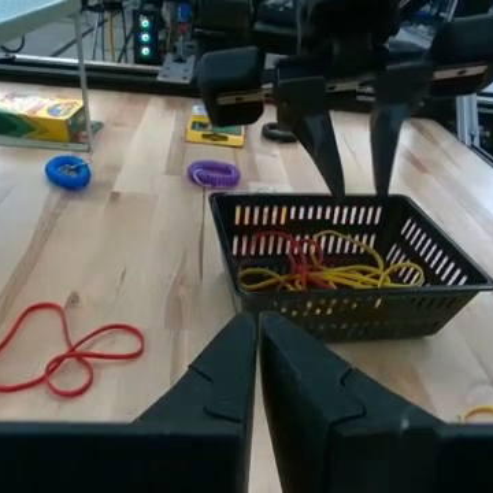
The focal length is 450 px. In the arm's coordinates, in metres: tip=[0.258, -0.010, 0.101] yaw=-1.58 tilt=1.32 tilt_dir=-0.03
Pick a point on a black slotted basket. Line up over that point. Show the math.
Black slotted basket: pixel (345, 314)
Going straight down, the gripper lands: below the image
Gap right in the image ≈ 0.073 m
Gap up in the image ≈ 0.113 m
Image right, in the arm's axes = (cos(yaw), sin(yaw)) = (cos(-1.58), sin(-1.58)) = (-0.009, -1.000)
Image up, in the arm's axes = (-sin(yaw), cos(yaw)) = (1.000, -0.009)
Move = gap right * image right + gap up * image up = 0.073 * (-0.009, -1.000) + 0.113 * (1.000, -0.009) = (0.112, -0.074) m
Target = tip + move = (0.258, -0.010) + (0.112, -0.074) = (0.370, -0.084) m
Distance to move = sqrt(0.112^2 + (-0.074)^2) = 0.134 m
Lined up before the move (within 0.02 m)? 0.134 >= 0.02, so no
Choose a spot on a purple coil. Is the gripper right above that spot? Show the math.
Purple coil: pixel (211, 173)
Going straight down, the gripper lands: below the image
Gap right in the image ≈ -0.006 m
Gap up in the image ≈ 0.349 m
Image right, in the arm's axes = (cos(yaw), sin(yaw)) = (cos(-1.58), sin(-1.58)) = (-0.009, -1.000)
Image up, in the arm's axes = (-sin(yaw), cos(yaw)) = (1.000, -0.009)
Move = gap right * image right + gap up * image up = -0.006 * (-0.009, -1.000) + 0.349 * (1.000, -0.009) = (0.349, 0.003) m
Target = tip + move = (0.258, -0.010) + (0.349, 0.003) = (0.607, -0.007) m
Distance to move = sqrt(0.349^2 + 0.003^2) = 0.349 m
Lined up (within 0.02 m)? 0.349 >= 0.02, so no
